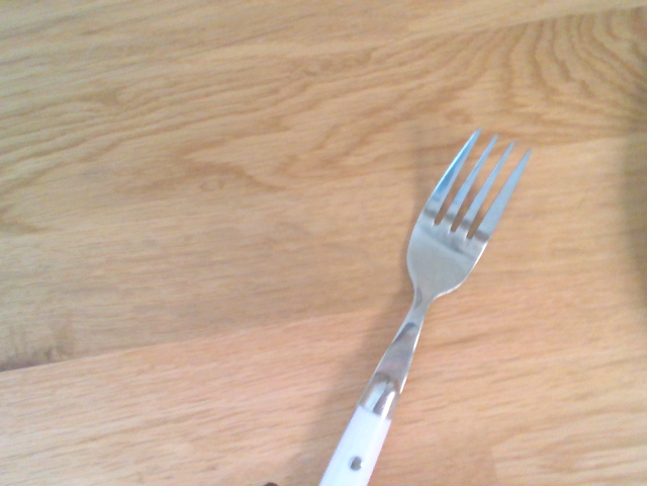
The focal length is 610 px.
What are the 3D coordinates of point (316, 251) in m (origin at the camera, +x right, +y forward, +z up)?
(-0.003, 0.236, -0.006)

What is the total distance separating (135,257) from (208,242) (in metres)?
0.028

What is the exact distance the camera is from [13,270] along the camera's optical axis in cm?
23.7

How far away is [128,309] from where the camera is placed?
0.773 ft

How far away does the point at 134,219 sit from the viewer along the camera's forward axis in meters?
0.237

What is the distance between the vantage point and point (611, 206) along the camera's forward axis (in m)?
0.237

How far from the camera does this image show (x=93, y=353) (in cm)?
23.5

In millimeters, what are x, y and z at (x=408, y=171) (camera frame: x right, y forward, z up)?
(33, 238, 26)

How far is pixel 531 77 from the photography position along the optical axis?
0.240 meters

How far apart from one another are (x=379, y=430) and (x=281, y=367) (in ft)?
0.143

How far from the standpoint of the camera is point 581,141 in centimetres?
23.9

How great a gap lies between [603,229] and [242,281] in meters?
0.140

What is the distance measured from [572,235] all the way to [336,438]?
0.119m

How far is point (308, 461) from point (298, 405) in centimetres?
2.1

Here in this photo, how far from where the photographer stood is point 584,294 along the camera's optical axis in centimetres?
23.6

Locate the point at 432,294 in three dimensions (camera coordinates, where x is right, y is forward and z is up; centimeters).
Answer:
(4.1, 23.2, -2.2)

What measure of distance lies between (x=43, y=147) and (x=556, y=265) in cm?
20.2

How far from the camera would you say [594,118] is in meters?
0.239
